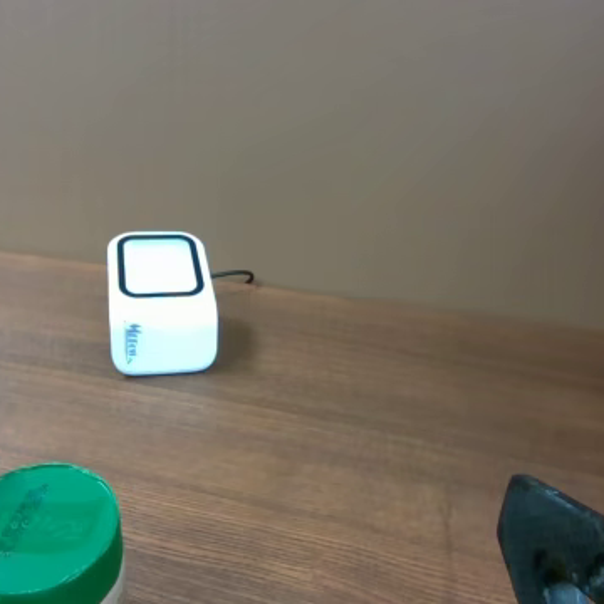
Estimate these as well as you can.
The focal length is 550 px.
| forward fingertip travel left to the white scanner @ x=163, y=302 | 33.5 centimeters. |
| fingertip-to-white scanner @ x=163, y=302 lateral offset | Left by 6.4 centimeters. |
